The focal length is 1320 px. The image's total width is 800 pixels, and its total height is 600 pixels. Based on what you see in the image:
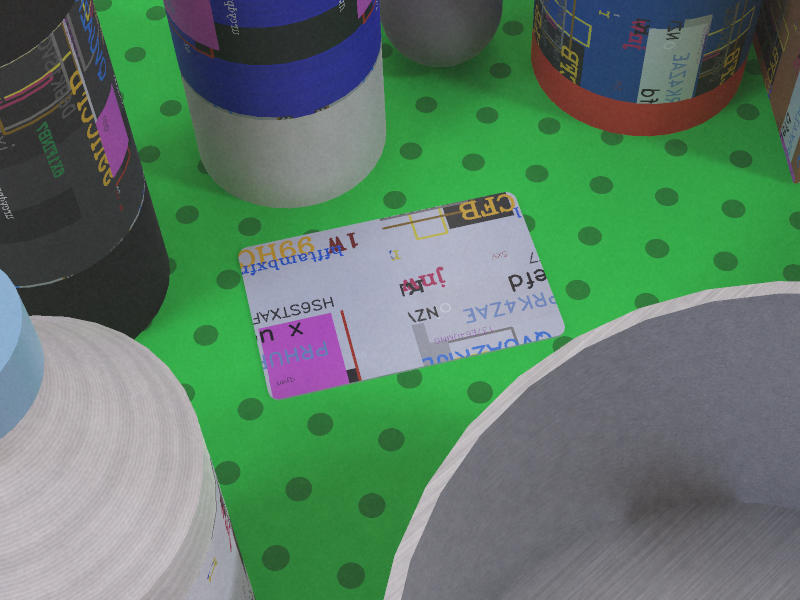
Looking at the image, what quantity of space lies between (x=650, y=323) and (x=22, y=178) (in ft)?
0.488

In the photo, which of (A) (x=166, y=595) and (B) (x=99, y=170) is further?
(B) (x=99, y=170)

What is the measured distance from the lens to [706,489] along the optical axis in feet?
1.099

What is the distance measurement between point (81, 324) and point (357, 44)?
150 mm

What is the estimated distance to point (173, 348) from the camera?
377mm

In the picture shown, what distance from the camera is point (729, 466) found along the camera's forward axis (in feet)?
1.067

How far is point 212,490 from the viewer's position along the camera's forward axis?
243mm

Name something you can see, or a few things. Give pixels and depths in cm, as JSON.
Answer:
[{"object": "card", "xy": [396, 295], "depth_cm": 38.4}]

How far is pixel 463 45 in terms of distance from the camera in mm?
413

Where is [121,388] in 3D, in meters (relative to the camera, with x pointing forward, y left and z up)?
(0.225, 0.047, -0.015)

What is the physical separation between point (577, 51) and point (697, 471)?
0.456 feet

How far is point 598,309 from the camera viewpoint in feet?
1.246

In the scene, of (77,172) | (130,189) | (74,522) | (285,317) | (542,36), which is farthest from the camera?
(542,36)

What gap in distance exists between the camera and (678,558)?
33.2 cm

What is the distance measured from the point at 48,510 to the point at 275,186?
0.656 ft

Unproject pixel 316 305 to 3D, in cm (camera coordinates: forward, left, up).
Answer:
(38.3, 2.4, -0.2)

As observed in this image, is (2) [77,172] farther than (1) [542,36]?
No

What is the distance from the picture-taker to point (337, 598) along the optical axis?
333 mm
